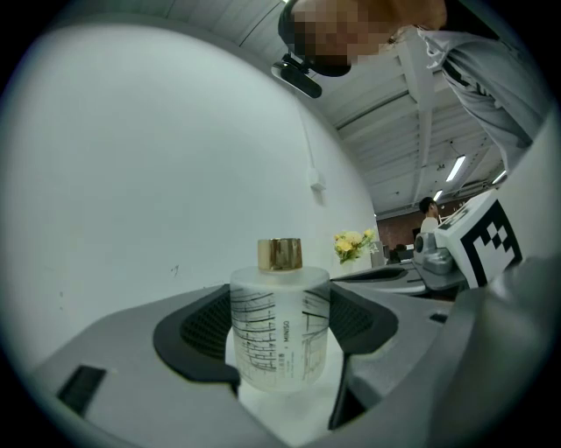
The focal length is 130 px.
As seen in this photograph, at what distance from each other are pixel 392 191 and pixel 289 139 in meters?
4.348

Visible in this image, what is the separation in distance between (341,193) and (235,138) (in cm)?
76.2

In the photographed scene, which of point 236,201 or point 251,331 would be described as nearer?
point 251,331

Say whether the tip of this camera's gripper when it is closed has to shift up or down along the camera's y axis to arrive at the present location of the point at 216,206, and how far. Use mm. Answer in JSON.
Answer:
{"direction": "up", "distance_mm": 94}

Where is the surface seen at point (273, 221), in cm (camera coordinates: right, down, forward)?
(-2.2, -0.4, 39.9)

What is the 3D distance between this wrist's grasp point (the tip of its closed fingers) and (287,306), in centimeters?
5.0

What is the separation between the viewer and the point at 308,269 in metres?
0.085

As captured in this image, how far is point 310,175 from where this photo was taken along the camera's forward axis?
0.600 metres

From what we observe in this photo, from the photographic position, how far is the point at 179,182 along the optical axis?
0.238m

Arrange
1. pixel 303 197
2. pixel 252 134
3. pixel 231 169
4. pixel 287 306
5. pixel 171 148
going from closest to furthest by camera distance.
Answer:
pixel 287 306 < pixel 171 148 < pixel 231 169 < pixel 252 134 < pixel 303 197

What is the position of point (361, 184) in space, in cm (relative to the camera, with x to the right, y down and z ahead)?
(103.8, -50.6, 152.0)

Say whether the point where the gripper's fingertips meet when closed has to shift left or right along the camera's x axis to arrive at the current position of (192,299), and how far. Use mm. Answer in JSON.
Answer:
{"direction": "left", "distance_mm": 55}

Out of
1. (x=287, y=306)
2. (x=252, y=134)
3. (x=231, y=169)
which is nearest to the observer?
(x=287, y=306)

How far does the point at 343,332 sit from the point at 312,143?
85.5cm

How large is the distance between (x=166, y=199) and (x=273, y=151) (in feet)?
1.248

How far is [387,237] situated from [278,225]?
6.686 m

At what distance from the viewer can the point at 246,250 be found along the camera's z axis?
32.2cm

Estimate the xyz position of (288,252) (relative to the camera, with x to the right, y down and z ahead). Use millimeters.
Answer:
(5, 18, 80)

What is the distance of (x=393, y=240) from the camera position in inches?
189.09

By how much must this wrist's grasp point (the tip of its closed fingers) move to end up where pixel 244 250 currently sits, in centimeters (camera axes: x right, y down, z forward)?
(-10.0, 1.5, 20.8)

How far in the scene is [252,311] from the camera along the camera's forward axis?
0.206 feet

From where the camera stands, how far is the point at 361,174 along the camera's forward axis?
1.688 m

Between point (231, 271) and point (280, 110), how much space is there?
739 mm

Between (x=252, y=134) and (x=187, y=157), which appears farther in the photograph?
(x=252, y=134)

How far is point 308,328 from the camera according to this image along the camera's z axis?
6.2 centimetres

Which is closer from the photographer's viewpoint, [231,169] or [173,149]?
[173,149]

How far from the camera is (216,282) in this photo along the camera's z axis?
25.7 cm
